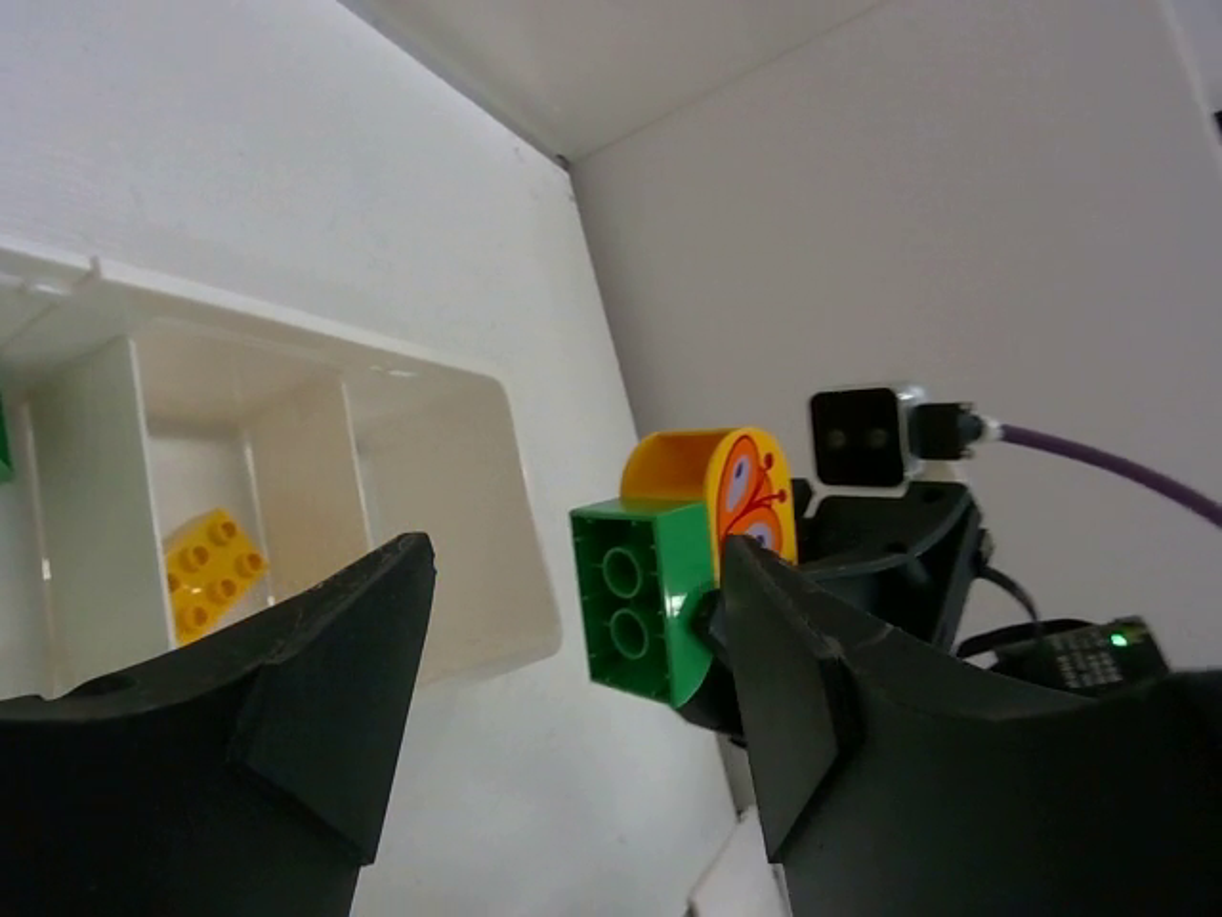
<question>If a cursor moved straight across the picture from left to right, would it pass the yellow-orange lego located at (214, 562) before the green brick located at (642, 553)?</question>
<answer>yes</answer>
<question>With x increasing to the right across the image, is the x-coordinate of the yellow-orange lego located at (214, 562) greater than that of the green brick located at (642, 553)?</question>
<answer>no</answer>
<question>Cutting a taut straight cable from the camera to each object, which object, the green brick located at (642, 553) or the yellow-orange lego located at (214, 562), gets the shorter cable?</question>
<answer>the green brick</answer>
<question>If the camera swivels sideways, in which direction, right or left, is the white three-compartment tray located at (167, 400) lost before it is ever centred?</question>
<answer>right</answer>
